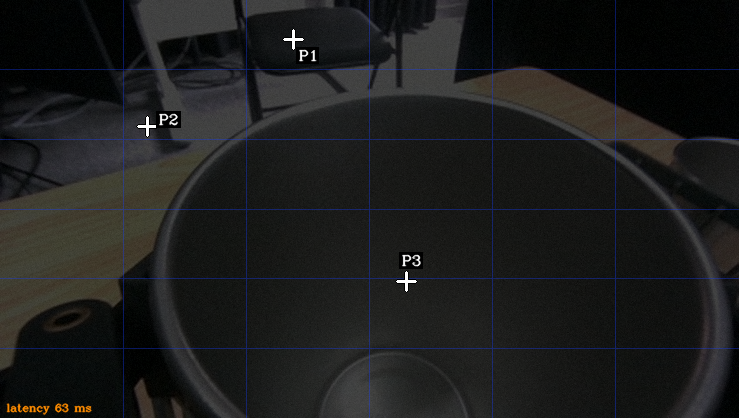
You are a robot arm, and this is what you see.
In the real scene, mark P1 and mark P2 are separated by 84.7 cm, point to point.
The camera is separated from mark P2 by 149.4 cm.
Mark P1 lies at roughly 100.6 cm from the camera.
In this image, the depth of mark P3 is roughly 12.1 cm.
